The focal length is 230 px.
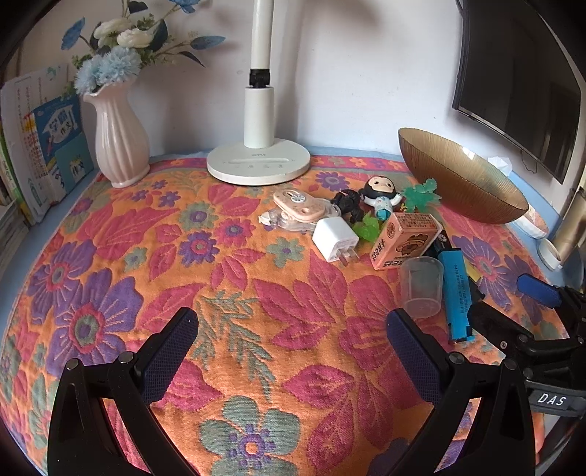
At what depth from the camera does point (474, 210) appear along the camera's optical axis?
218 mm

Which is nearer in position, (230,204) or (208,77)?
(230,204)

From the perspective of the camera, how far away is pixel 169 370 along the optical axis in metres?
0.07

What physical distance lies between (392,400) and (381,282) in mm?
99

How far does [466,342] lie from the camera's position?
0.435 ft

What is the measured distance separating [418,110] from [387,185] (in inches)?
12.20

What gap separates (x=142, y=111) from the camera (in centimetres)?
31.6

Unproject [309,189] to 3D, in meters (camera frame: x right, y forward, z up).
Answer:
(0.024, 0.276, 0.069)

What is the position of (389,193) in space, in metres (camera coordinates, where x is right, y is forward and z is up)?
(0.116, 0.239, 0.060)

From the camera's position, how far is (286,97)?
1.163 feet

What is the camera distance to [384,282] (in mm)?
179

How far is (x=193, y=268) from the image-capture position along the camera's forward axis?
177 millimetres

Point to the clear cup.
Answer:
(421, 285)

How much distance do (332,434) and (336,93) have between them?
48.1cm

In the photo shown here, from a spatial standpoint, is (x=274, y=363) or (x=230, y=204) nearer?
(x=274, y=363)

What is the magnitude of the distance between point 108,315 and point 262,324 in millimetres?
129

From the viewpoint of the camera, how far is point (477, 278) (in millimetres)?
169

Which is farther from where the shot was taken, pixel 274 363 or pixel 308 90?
pixel 308 90
